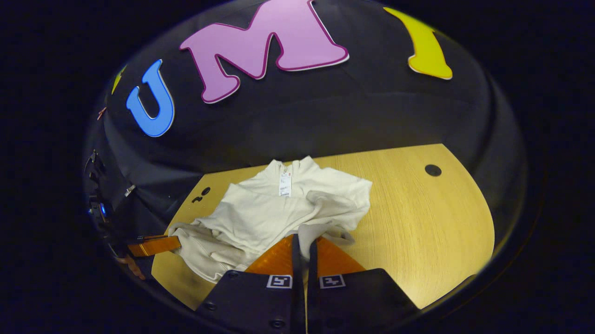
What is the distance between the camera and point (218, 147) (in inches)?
19.65

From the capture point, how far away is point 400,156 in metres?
0.41

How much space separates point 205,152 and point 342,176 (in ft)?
1.74

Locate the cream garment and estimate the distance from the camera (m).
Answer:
(260,218), 0.361 m

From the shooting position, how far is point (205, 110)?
0.34 meters

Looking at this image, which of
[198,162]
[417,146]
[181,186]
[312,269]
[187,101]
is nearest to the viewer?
[312,269]

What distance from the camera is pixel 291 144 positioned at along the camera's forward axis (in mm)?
481

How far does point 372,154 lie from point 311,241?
1.453 feet

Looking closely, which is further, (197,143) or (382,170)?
(197,143)

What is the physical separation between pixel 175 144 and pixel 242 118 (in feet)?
1.27

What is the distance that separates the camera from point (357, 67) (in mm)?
242

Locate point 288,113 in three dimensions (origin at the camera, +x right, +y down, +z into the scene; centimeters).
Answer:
(-2.8, -17.4, 37.4)

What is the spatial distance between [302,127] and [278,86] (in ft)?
0.51

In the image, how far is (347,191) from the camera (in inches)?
14.35

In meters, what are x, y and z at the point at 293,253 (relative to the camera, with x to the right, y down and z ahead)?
(-0.004, 0.072, 0.098)

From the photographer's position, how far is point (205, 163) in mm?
591

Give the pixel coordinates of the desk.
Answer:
(418, 218)

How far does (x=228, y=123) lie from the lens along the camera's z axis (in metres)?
0.40
